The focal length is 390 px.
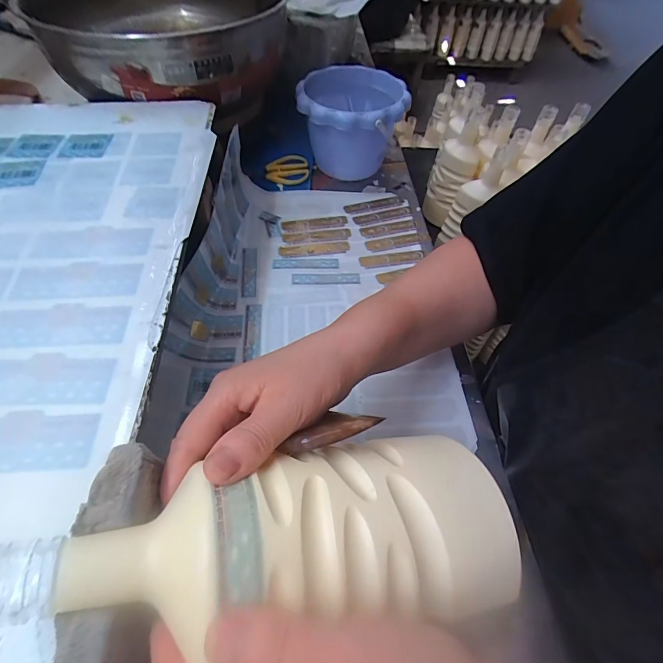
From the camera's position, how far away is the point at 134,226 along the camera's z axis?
13.00 inches

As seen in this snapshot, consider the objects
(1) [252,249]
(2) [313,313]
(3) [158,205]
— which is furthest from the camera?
(1) [252,249]

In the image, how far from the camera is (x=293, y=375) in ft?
0.726

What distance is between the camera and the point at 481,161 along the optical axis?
791mm

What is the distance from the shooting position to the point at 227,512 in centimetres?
17.2

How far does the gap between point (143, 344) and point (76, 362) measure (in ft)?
0.142

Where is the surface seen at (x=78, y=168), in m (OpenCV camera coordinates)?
(-0.246, -0.158, 0.374)

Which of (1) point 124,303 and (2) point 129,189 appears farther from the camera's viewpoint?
(2) point 129,189

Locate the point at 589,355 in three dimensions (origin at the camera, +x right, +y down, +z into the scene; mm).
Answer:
(153, 14, 228)

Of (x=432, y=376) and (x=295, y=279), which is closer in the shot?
(x=432, y=376)

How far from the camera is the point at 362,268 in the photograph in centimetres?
48.4

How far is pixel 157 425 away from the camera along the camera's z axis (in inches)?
13.67

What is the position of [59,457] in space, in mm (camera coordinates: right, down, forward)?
(-159, 73, 225)

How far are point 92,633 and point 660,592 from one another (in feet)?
0.889

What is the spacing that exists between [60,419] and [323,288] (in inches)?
11.64

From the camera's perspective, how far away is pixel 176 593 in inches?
6.50

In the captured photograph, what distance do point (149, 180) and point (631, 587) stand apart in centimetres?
46.4

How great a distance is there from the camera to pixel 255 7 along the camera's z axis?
0.557m

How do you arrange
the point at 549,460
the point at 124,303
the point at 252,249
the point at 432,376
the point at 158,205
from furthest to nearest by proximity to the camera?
the point at 252,249, the point at 432,376, the point at 158,205, the point at 124,303, the point at 549,460

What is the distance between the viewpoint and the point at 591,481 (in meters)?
0.229

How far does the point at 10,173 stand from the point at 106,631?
40.8 cm

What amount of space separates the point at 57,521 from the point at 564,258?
0.338 meters

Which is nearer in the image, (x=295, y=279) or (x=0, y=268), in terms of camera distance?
(x=0, y=268)
